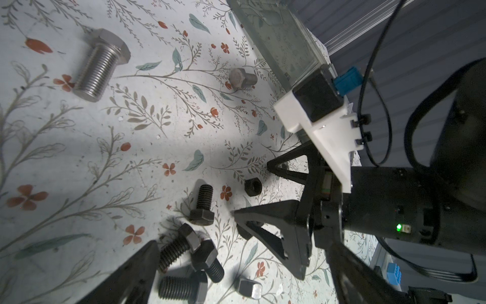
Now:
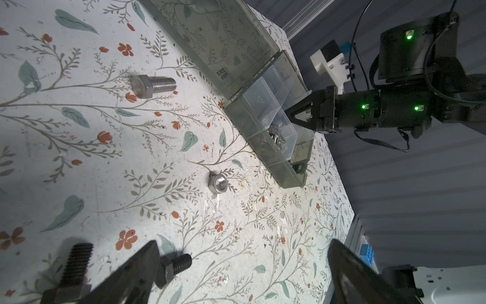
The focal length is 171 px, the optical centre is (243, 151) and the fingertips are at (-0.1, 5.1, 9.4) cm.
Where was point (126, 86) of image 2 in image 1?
[225, 76]
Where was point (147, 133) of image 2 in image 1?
[237, 115]
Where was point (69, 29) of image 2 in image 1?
[196, 29]
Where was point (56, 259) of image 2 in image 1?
[190, 192]
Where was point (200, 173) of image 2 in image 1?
[268, 156]
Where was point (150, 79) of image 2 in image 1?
[245, 72]
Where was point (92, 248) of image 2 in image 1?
[212, 190]
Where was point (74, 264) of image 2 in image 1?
[205, 197]
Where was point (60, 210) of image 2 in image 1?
[192, 159]
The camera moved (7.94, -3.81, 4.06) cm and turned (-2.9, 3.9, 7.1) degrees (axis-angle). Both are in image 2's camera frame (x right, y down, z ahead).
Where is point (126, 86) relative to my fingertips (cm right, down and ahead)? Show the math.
In image 1: (225, 76)
Lens distortion: small
With the camera's turn undone = (225, 76) rotated by (2.9, -3.9, -7.1) degrees = (203, 68)
Disparity in x = 203 − 126 = 77 px
Pixels from centre = 203 − 243 = -40 px
Depth = (focal length × move right − pixels from centre × move ahead) / disparity = (171 × 7.94 − (-40) × 4.06) / 77 = (1357.74 − (-162.4)) / 77 = 1520.14 / 77 = 19.7 cm
Right of the camera ≈ -13.5 cm
Down from the camera ≈ -7.1 cm
Offset = (right, down, depth) − fingertips = (-13.5, -7.1, 19.7) − (-0.1, 5.1, 9.4) = (-13.4, -12.2, 10.3) cm
Is that point where the fingertips would close? no
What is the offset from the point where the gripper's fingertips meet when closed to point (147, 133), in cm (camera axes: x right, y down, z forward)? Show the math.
In image 1: (237, 115)
Lens distortion: small
With the camera's turn undone = (237, 115) rotated by (2.9, -3.9, -7.1) degrees = (220, 107)
Disparity in x = 220 − 147 = 73 px
Pixels from centre = 220 − 243 = -23 px
Depth = (focal length × move right − pixels from centre × move ahead) / disparity = (171 × 7.94 − (-23) × 4.06) / 73 = (1357.74 − (-93.38)) / 73 = 1451.12 / 73 = 19.9 cm
Right of the camera = (x − centre x) × depth / focal length = (147 − 243) × 19.9 / 171 = -11.2 cm
Down from the camera = (y − centre y) × depth / focal length = (133 − 151) × 19.9 / 171 = -2.1 cm
Offset = (right, down, depth) − fingertips = (-11.2, -2.1, 19.9) − (-0.1, 5.1, 9.4) = (-11.1, -7.2, 10.5) cm
Is that point where the fingertips would close? no
